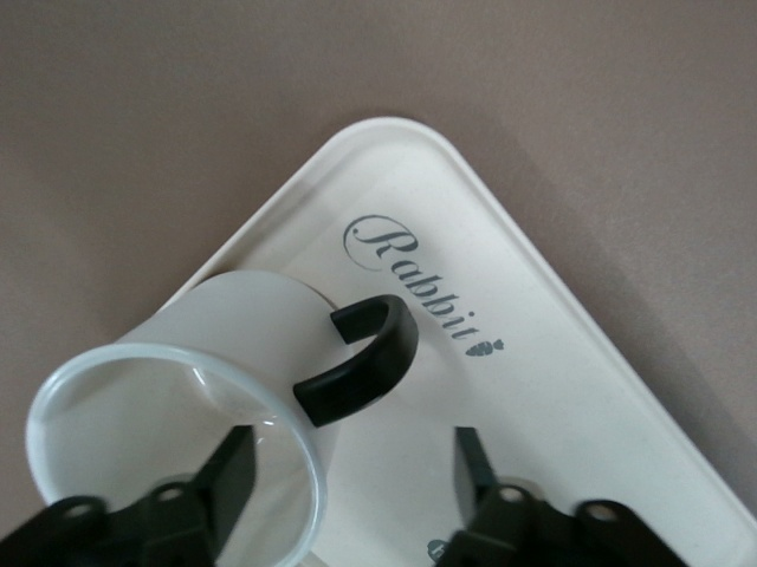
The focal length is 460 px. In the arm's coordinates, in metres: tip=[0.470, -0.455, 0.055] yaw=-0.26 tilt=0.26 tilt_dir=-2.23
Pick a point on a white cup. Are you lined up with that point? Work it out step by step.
White cup: pixel (225, 332)
Going straight down, the gripper lands at: (372, 378)
Error right in the picture ≈ -0.038 m
Error up in the picture ≈ 0.053 m
Picture right, in the arm's axes = (cos(yaw), sin(yaw)) = (cos(-0.26), sin(-0.26)) = (0.966, -0.257)
Picture up, in the arm's axes = (-sin(yaw), cos(yaw)) = (0.257, 0.966)
Move = error right × picture right + error up × picture up = -0.038 × (0.966, -0.257) + 0.053 × (0.257, 0.966) = (-0.023, 0.061) m
Goal = tip + move = (0.470, -0.455) + (-0.023, 0.061) = (0.447, -0.394) m
Distance to move = √((-0.023)² + 0.061²) = 0.065 m
Lined up (within 0.02 m)? 0.065 ≥ 0.02, so no
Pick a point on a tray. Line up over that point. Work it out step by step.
Tray: pixel (534, 356)
Going straight down, the gripper lands at: (372, 378)
Error right in the picture ≈ 0.074 m
Error up in the picture ≈ 0.014 m
Picture right, in the arm's axes = (cos(yaw), sin(yaw)) = (cos(-0.26), sin(-0.26)) = (0.966, -0.257)
Picture up, in the arm's axes = (-sin(yaw), cos(yaw)) = (0.257, 0.966)
Move = error right × picture right + error up × picture up = 0.074 × (0.966, -0.257) + 0.014 × (0.257, 0.966) = (0.075, -0.005) m
Goal = tip + move = (0.470, -0.455) + (0.075, -0.005) = (0.545, -0.460) m
Distance to move = √(0.075² + (-0.005)²) = 0.075 m
Lined up already (within 0.02 m)? 0.075 ≥ 0.02, so no
